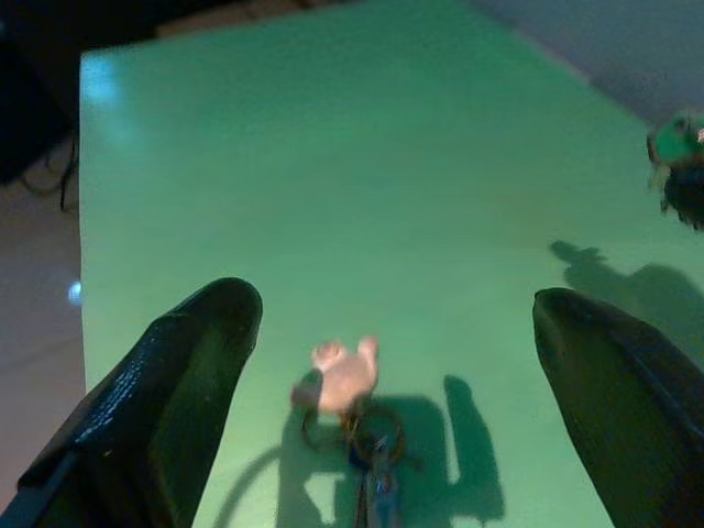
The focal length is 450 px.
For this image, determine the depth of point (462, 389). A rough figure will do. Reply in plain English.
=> Seen from the camera, point (462, 389) lies at a depth of 9 in.
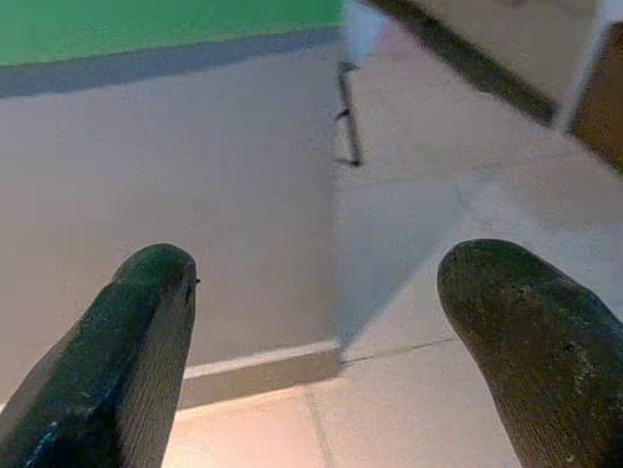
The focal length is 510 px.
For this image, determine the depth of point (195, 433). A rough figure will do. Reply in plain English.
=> Seen from the camera, point (195, 433) lies at a depth of 32 in.
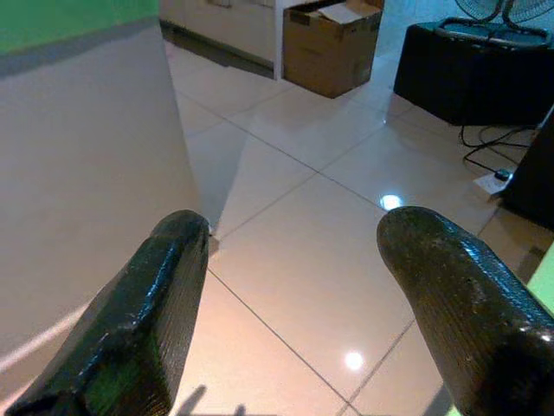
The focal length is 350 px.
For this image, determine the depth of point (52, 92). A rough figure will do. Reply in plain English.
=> Seen from the camera, point (52, 92) lies at a depth of 21 in.
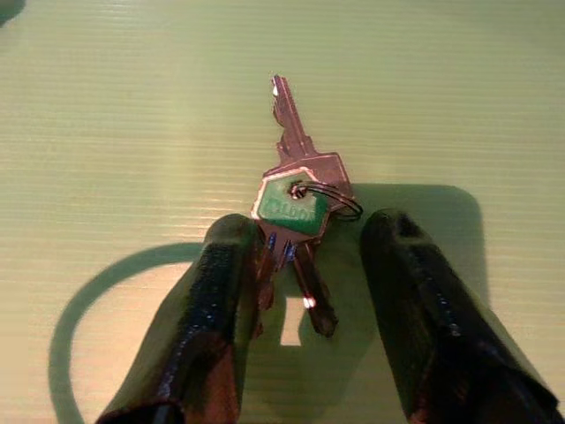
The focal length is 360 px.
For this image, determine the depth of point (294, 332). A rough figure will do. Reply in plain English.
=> Seen from the camera, point (294, 332) lies at a depth of 4 in.
